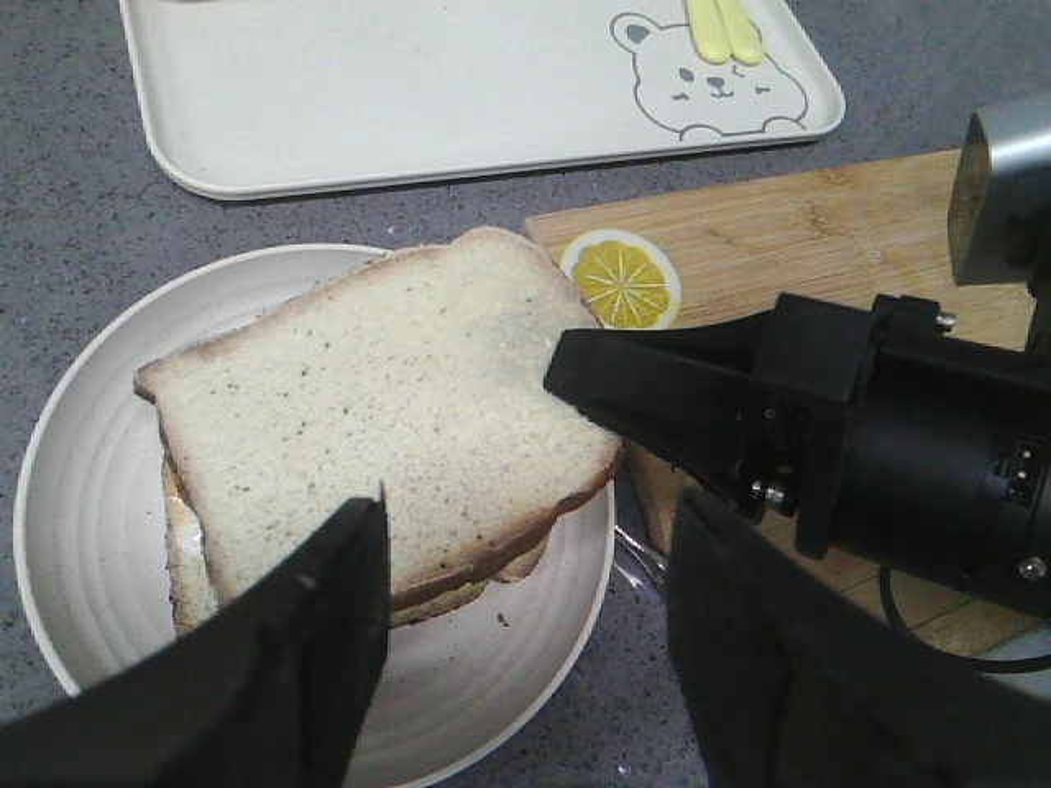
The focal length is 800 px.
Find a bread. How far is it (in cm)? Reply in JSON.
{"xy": [396, 378], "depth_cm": 24.3}
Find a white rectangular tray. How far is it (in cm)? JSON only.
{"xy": [271, 97], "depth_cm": 38.4}
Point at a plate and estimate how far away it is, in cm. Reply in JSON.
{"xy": [468, 673], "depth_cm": 28.0}
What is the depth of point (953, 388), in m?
0.189
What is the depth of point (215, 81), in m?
0.381
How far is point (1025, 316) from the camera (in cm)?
41.8
